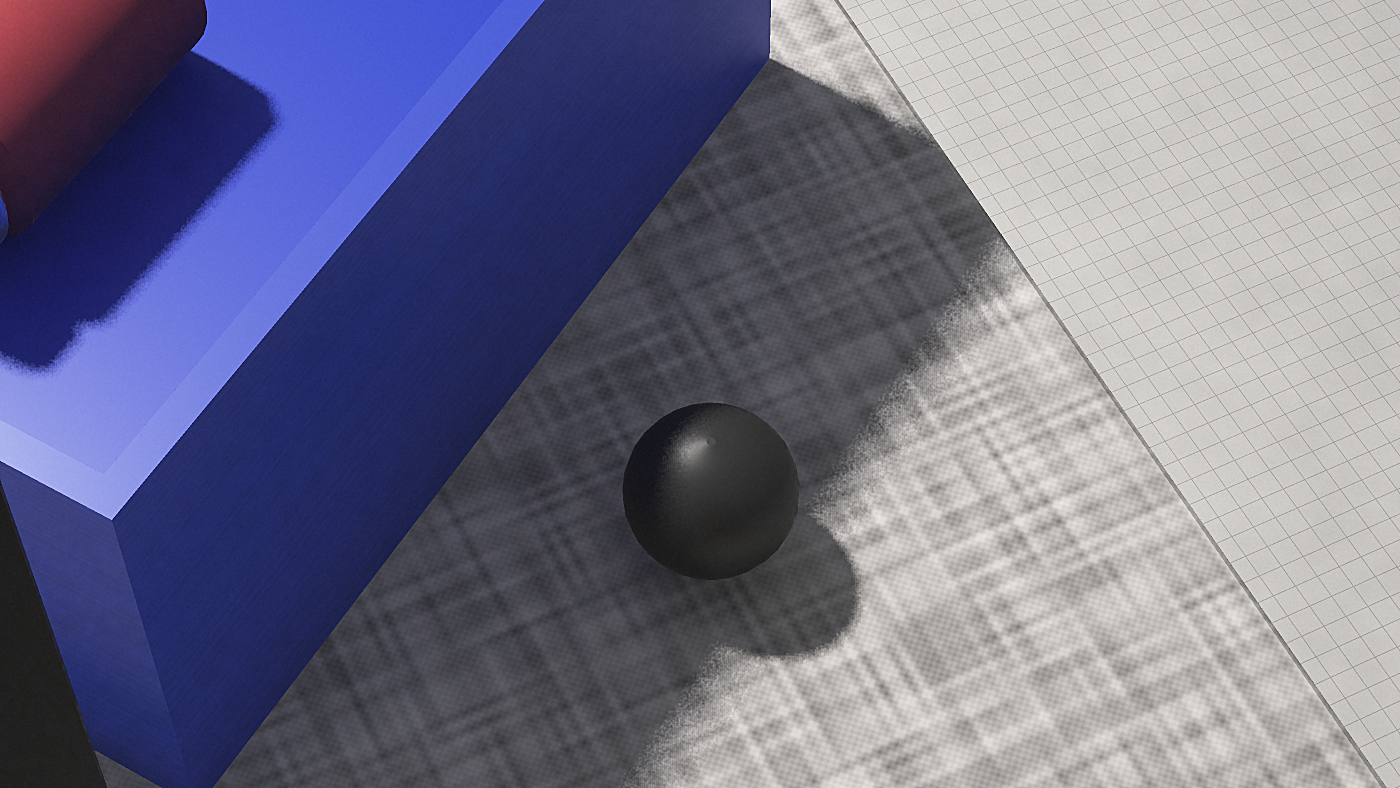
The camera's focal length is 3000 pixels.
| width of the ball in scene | 1.6 inches |
